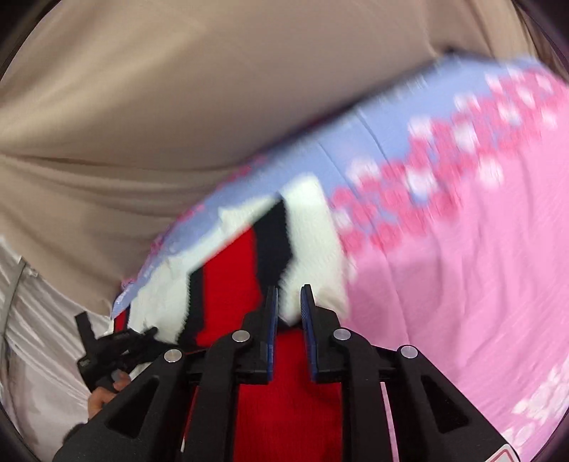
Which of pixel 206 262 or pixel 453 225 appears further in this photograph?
pixel 206 262

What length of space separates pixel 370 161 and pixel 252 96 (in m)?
0.240

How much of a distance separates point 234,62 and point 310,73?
5.39 inches

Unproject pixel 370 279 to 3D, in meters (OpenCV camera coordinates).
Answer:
(0.084, 0.043, 0.205)

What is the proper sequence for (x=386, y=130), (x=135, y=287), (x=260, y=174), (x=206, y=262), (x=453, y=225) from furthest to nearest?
(x=135, y=287) → (x=260, y=174) → (x=206, y=262) → (x=386, y=130) → (x=453, y=225)

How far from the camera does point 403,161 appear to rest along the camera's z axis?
0.245m

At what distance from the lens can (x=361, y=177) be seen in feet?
0.896

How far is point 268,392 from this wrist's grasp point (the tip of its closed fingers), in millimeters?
145

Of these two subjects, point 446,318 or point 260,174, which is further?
point 260,174

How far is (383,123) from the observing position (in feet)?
0.970

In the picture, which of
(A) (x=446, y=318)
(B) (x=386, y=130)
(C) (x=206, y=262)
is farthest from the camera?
(C) (x=206, y=262)

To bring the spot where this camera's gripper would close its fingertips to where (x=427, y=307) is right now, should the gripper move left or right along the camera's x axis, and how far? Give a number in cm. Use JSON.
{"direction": "right", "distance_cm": 12.3}

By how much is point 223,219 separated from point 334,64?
36.6 centimetres

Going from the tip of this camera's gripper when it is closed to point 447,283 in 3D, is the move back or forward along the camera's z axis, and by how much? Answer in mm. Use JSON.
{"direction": "forward", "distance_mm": 26}

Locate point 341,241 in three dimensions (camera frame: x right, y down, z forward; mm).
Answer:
(64, 6, 246)

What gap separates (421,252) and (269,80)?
1.178ft

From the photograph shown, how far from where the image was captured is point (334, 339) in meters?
0.075

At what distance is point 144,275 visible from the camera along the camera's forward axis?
0.589 m

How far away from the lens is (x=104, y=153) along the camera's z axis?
1.132ft

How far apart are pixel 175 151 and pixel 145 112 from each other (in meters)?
0.115

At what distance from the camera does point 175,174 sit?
0.462m

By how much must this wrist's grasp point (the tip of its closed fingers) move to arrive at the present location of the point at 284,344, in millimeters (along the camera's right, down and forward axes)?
(-2, 77, 83)

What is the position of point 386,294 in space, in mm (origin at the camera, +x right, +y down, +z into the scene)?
(95, 55, 188)

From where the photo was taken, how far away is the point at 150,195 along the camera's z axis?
49.5 centimetres

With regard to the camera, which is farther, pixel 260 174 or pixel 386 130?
pixel 260 174

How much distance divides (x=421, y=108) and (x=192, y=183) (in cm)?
51.2

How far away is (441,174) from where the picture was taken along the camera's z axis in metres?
0.205
